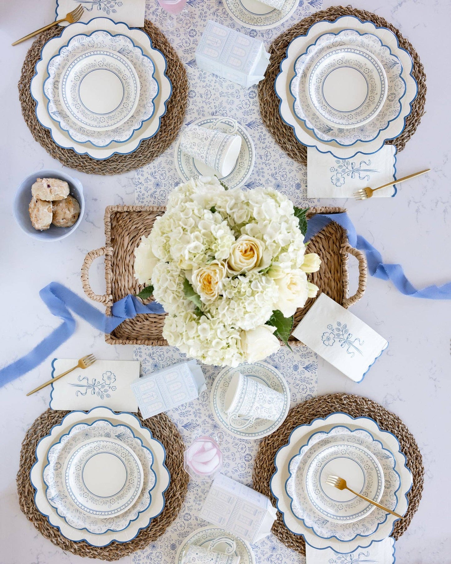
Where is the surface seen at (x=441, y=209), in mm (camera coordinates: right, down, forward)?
(665, -222, 1270)

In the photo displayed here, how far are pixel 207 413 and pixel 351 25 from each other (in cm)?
122

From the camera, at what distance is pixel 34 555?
50.4 inches

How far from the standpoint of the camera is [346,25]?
47.2 inches

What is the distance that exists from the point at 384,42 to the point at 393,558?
4.98 feet

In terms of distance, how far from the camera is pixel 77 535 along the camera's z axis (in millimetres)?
1218

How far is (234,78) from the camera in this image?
47.0 inches

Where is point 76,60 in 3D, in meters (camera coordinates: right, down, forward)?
(-0.43, -0.64, 1.20)

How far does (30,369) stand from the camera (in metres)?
1.27

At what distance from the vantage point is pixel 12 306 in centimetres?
128

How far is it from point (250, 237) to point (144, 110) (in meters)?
0.72

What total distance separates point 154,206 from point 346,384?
0.78 meters

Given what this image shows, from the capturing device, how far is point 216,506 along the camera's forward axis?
1.18 metres

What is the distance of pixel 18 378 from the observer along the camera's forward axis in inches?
50.2

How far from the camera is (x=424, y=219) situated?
1.27 meters

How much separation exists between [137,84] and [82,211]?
0.40 m

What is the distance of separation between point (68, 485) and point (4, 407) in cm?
31

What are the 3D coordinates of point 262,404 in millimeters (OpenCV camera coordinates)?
(101, 334, 1126)
